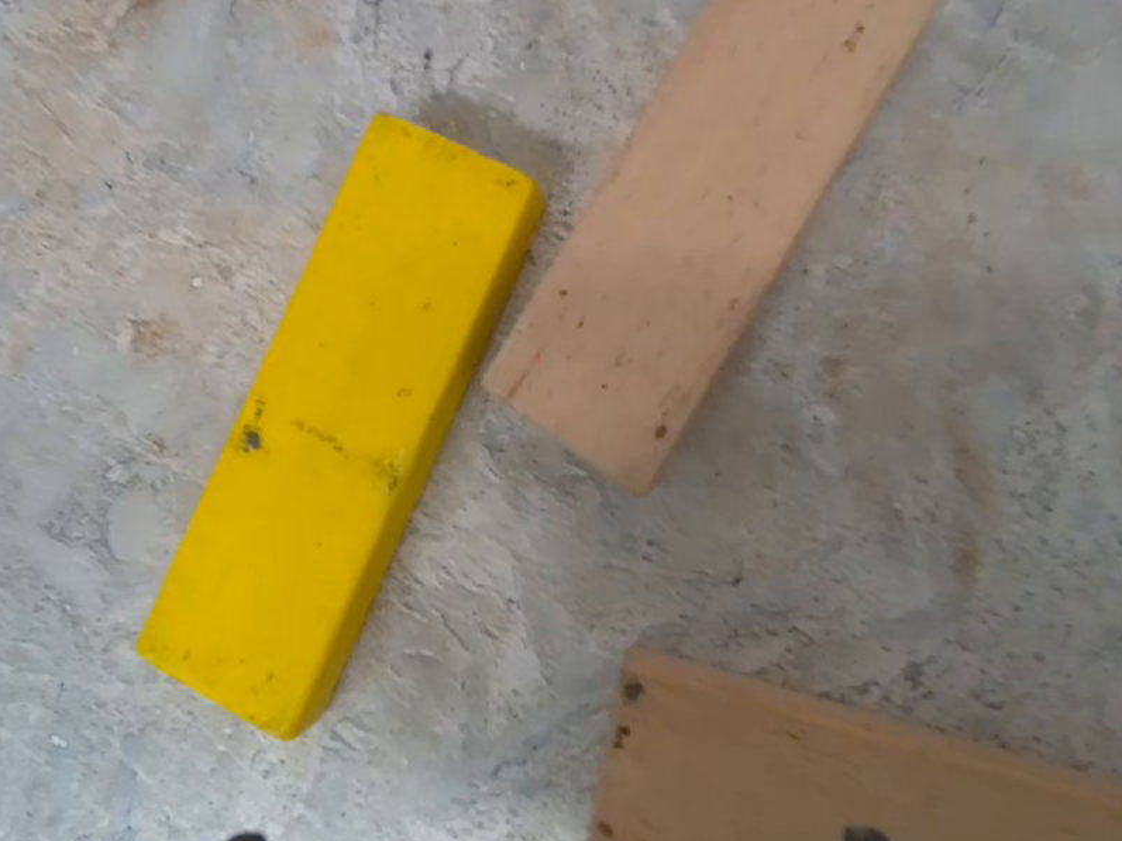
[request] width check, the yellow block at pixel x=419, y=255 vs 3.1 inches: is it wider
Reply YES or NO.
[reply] NO
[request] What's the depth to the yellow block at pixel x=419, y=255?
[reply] 6.0 inches
